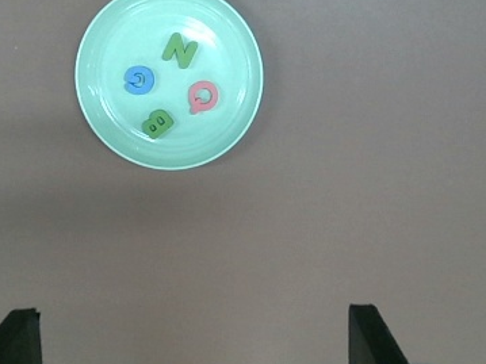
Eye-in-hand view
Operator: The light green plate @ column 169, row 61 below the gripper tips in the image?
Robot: no
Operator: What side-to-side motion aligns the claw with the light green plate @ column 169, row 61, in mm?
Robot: 50 millimeters to the left
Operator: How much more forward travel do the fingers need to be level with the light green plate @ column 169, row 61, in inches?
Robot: ~16.5 inches
